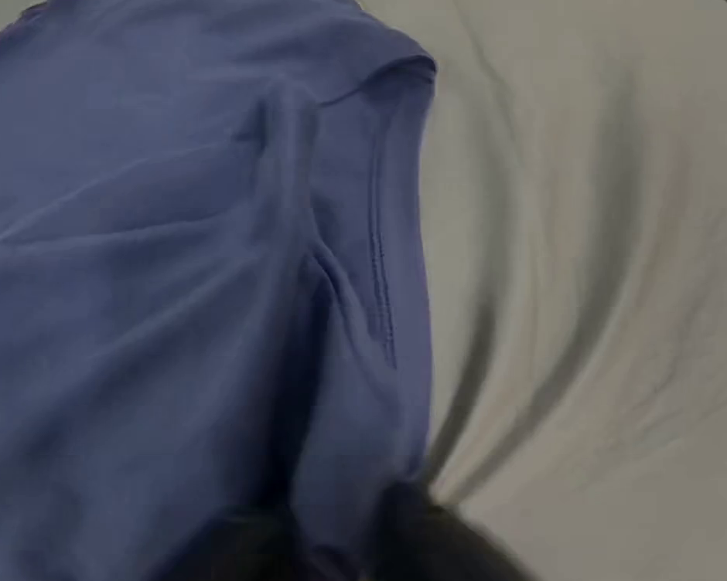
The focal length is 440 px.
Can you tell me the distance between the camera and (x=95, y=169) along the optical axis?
5.95 inches

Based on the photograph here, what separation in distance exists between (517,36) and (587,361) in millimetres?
161

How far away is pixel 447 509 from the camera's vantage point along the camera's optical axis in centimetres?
9.9

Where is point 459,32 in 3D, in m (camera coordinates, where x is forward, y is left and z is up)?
(0.186, -0.047, 0.124)

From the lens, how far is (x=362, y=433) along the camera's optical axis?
0.106 meters

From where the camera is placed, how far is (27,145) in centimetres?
16.3

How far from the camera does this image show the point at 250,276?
0.420 ft

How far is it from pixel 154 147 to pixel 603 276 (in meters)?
0.168

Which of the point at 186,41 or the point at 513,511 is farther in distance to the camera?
the point at 186,41

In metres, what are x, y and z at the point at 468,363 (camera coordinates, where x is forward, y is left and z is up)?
(0.118, -0.029, -0.020)

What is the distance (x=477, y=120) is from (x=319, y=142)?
6.1 centimetres

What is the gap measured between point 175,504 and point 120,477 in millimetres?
21

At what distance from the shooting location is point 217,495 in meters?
0.110

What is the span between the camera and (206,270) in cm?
13.2

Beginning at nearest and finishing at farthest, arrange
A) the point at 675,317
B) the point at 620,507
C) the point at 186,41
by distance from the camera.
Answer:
1. the point at 620,507
2. the point at 675,317
3. the point at 186,41

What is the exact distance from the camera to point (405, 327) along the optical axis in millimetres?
122

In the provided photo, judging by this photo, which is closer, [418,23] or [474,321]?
[474,321]

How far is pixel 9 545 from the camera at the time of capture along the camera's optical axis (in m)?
0.104

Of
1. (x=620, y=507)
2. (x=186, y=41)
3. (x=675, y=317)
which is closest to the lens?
(x=620, y=507)

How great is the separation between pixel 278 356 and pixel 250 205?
0.169ft

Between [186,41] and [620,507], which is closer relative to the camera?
[620,507]

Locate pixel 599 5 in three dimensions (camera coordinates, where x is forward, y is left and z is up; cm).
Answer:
(21.1, -14.7, 17.6)

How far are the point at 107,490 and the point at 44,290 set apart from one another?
7.4 cm
